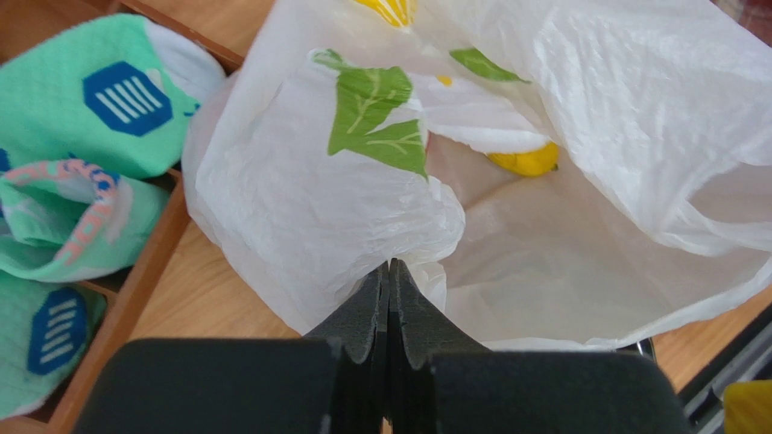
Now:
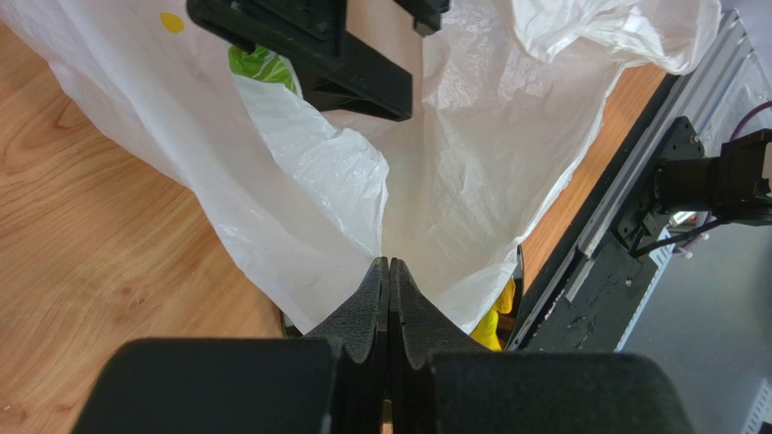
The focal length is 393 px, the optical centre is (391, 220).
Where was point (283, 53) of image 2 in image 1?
moved
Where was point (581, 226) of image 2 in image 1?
[717, 369]
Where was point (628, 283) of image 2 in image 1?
out of view
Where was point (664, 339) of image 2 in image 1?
out of view
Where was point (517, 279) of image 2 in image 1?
hidden
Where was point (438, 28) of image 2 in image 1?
moved
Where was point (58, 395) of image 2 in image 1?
hidden
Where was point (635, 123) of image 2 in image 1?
out of view
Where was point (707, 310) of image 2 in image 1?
out of view
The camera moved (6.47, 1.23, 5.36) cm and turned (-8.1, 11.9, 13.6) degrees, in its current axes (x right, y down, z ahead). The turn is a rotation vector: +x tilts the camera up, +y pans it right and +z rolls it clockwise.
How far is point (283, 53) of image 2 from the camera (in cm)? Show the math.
Match in image 1: it moved, so can't triangulate
Estimated depth ~ 12.8 cm
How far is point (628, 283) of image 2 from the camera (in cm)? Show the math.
Match in image 1: out of view, so can't triangulate
Estimated depth ~ 46.7 cm
